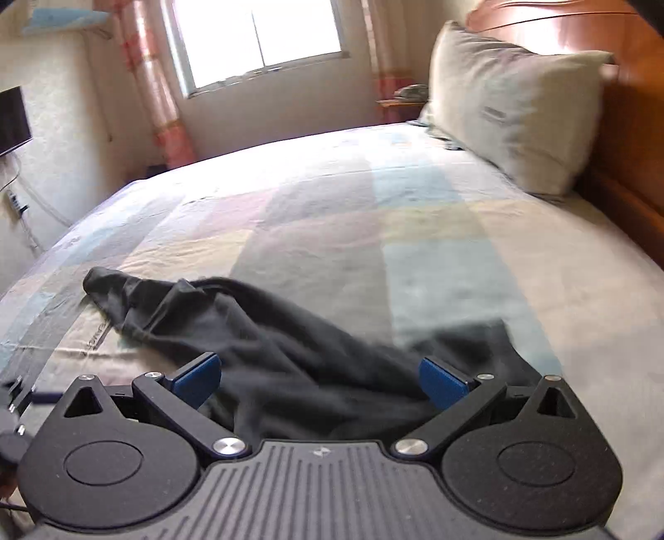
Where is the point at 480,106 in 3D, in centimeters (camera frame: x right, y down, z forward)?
(37.6, -42.0, 56.7)

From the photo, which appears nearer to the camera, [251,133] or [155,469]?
[155,469]

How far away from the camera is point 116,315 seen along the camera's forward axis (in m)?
0.452

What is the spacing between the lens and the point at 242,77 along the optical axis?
79.77 inches

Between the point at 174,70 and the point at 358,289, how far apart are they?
2.702 meters

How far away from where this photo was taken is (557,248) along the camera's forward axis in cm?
36.4

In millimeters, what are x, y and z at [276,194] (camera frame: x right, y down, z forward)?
(-107, -220, 720)

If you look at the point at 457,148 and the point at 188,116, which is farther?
the point at 188,116

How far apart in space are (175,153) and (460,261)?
253.8 cm

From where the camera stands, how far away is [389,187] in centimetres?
63.0

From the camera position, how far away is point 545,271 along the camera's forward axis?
33.6 cm

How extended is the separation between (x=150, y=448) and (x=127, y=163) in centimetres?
298.4

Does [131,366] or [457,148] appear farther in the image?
[457,148]

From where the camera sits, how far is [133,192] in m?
1.341

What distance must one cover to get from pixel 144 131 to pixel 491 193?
9.050 feet

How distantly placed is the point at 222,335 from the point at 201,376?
0.262 metres

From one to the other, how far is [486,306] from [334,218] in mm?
326

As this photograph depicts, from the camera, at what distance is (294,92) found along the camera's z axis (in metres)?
2.044

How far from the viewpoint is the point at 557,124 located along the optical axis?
39.0 centimetres

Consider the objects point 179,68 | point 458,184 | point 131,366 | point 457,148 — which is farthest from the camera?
point 179,68

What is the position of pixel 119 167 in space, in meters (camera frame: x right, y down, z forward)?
(-1.759, -1.032, 2.140)

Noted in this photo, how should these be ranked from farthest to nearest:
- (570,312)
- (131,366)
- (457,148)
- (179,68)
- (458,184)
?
(179,68) → (457,148) → (458,184) → (131,366) → (570,312)

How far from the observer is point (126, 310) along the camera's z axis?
0.459 m
